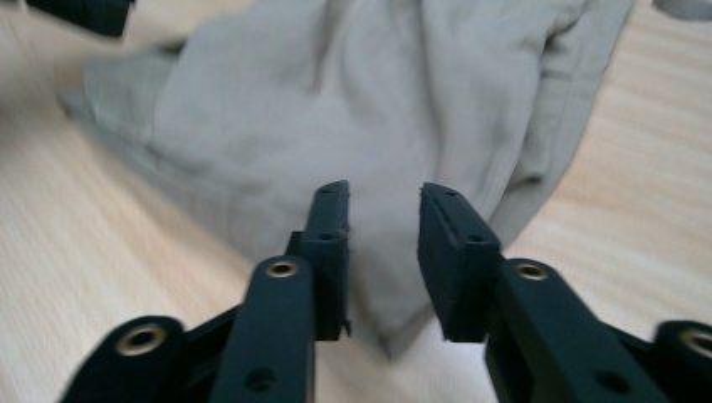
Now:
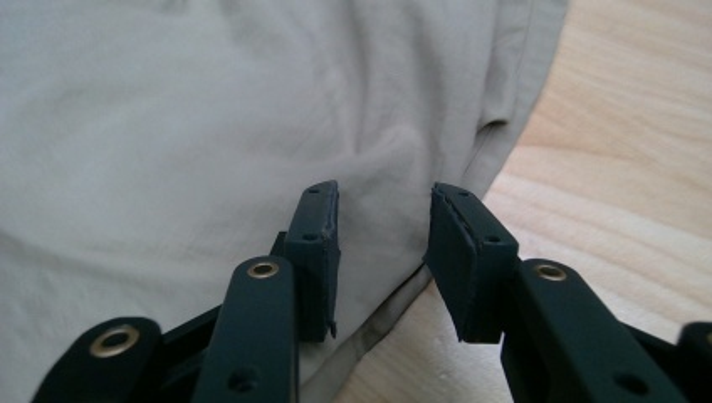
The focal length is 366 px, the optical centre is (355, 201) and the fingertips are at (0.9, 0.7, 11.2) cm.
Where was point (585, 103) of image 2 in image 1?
[606, 174]
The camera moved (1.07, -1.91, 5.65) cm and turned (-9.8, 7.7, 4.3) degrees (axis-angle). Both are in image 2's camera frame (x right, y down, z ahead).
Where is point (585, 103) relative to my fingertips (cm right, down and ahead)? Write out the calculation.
In image 1: (606, 174)
Lens distortion: small
Without the rotation = (606, 174) rotated by (9.8, -7.7, -4.3) degrees = (541, 98)
Parallax in x = 541 - 585 = -44 px
Pixels from centre = 541 - 355 = 186 px
Depth = (focal length · move right - pixels from centre · move ahead) / parallax = (366 · 1.07 - 186 · 5.65) / (-44) = (391.62 - 1050.9) / (-44) = -659.28 / (-44) = 15.0 cm
Right of the camera = (x - centre x) · depth / focal length = (585 - 355) · 15.0 / 366 = 9.4 cm
Down from the camera = (y - centre y) · depth / focal length = (103 - 201) · 15.0 / 366 = -4.0 cm
Offset = (right, down, depth) - fingertips = (9.4, -4.0, 15.0) - (0.9, 0.7, 11.2) = (8.5, -4.7, 3.8) cm
Between the fingers? no
